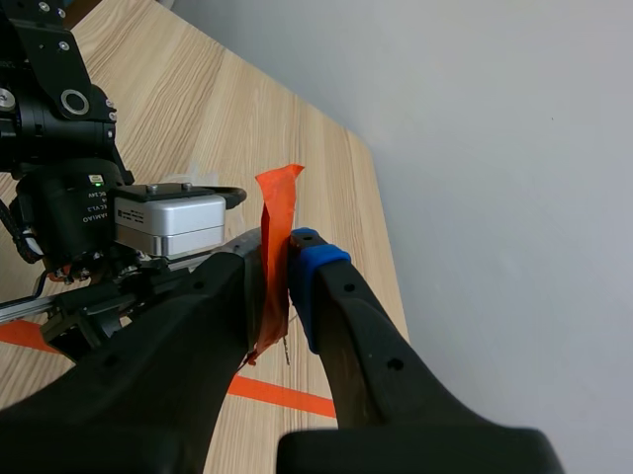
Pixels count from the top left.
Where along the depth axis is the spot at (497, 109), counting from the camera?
Somewhere near 79.9 centimeters.
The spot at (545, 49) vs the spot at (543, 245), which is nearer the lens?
The spot at (545, 49).
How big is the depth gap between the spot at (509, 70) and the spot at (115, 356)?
Roughly 69.7 centimeters.
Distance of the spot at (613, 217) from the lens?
Around 78.5 centimeters.
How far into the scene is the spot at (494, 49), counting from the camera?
Somewhere near 75.8 centimeters.
